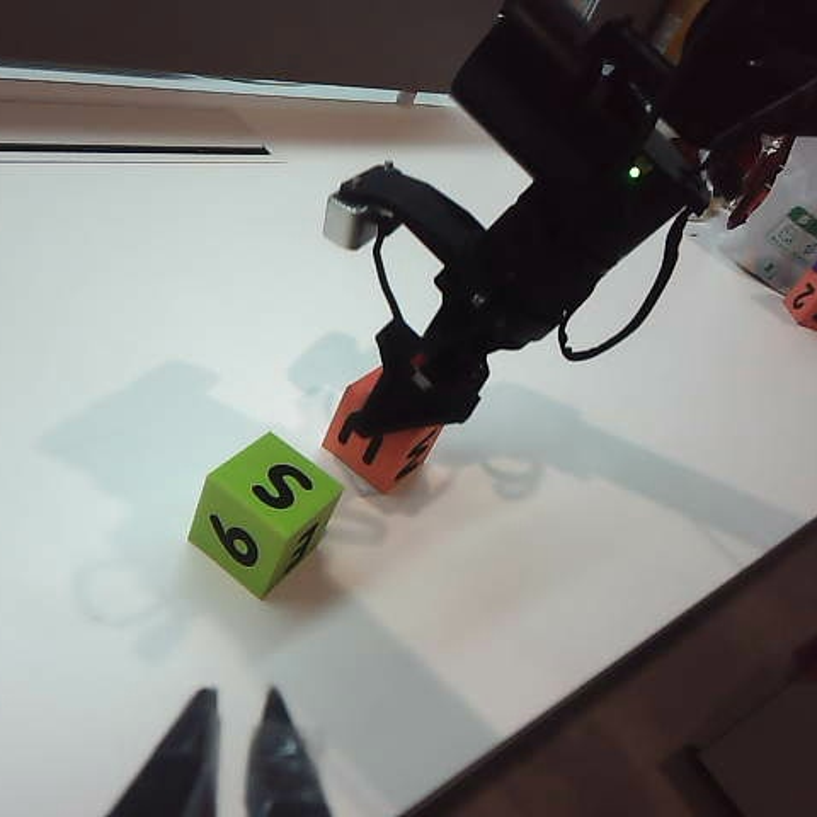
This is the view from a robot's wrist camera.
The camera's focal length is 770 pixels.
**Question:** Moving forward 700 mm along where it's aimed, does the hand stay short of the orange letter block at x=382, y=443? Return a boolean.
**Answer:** False

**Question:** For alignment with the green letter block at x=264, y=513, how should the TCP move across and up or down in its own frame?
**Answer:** Left: 16 mm, then down: 131 mm.

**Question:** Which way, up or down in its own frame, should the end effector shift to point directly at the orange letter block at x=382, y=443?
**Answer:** Down.

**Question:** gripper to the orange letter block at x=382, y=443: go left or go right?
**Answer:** Right.

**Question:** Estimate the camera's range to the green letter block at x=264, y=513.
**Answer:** 350 mm.

